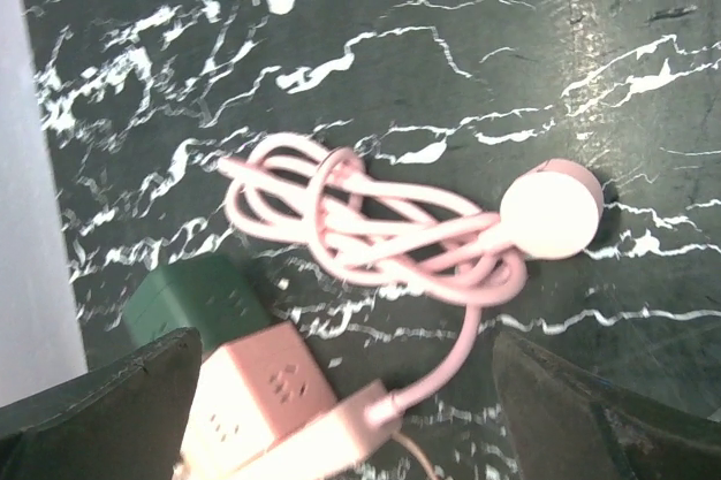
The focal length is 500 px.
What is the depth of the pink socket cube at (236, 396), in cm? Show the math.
True size: about 5.9 cm
Opposite edges: (211, 355), (269, 449)
Size in pixels = sqrt((269 - 211)^2 + (449 - 355)^2) = 110 px
Depth = focal length * true size / size in pixels = 500 * 5.9 / 110 = 26.8 cm
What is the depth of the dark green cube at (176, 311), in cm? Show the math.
True size: about 7.4 cm
Opposite edges: (129, 333), (246, 281)
Size in pixels = sqrt((246 - 129)^2 + (333 - 281)^2) = 128 px
Depth = focal length * true size / size in pixels = 500 * 7.4 / 128 = 28.9 cm
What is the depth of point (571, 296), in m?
0.225
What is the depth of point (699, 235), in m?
0.196
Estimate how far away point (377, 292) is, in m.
0.280
